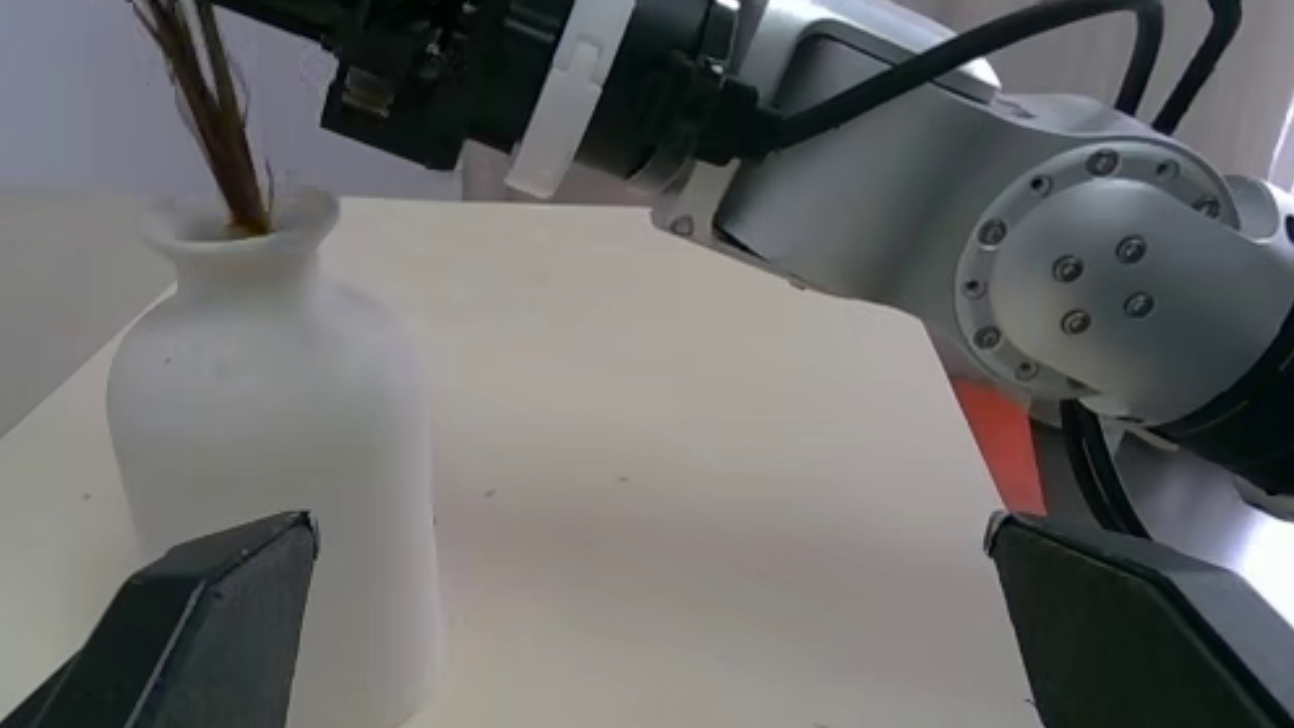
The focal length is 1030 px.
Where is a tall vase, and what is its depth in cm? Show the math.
Location: (270, 395)
Edge pixels: (130, 497), (430, 458)
Apparent size = √((430 − 130)² + (497 − 458)²) = 303 px
Physical size ≈ 7.0 cm
Depth = focal length × physical size ÷ apparent size = 1030 × 7.0 ÷ 303 = 23.8 cm
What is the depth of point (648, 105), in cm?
19.7
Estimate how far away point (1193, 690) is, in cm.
7.2
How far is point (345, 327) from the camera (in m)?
0.233
